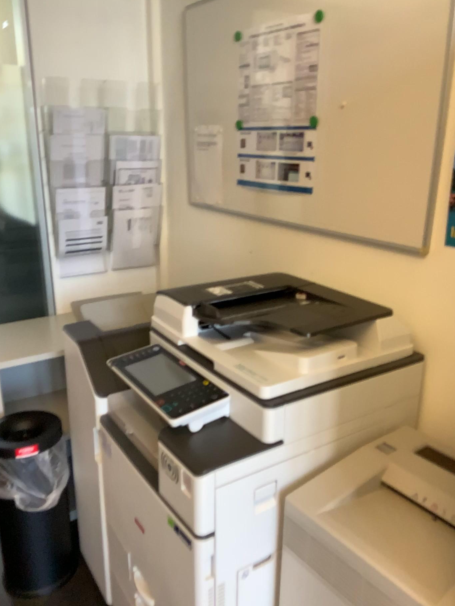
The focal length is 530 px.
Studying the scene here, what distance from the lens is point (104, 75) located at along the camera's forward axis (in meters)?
2.22

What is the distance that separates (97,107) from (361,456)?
1764 millimetres

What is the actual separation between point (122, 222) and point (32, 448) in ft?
3.55

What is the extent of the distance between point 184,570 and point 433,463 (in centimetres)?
61

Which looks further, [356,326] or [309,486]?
[356,326]

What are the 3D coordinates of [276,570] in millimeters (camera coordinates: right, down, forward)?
(115, 626, 1230)

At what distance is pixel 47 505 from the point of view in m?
1.80

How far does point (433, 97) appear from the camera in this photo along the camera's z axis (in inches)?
47.9

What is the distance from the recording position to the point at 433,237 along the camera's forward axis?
51.3 inches

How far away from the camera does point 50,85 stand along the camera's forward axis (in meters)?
2.13

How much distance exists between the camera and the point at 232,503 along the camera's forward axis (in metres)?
1.10

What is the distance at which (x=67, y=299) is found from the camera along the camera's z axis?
2.35 metres

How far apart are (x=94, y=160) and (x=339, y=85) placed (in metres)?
1.14

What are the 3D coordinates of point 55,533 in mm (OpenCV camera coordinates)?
(-616, 825, 1884)

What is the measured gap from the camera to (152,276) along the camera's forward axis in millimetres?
2575

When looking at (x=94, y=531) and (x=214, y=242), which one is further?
(x=214, y=242)

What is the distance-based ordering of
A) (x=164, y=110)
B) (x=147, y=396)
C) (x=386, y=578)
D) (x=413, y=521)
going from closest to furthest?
(x=386, y=578) → (x=413, y=521) → (x=147, y=396) → (x=164, y=110)

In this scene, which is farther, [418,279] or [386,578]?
[418,279]

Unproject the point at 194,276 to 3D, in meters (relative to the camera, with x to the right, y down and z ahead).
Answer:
(-0.15, -0.12, 2.41)

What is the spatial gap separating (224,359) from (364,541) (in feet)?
1.61

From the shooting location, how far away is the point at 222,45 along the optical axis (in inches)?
75.5

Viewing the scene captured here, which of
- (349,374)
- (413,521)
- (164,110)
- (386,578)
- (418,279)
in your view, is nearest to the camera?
(386,578)

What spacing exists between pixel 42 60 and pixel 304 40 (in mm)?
1125
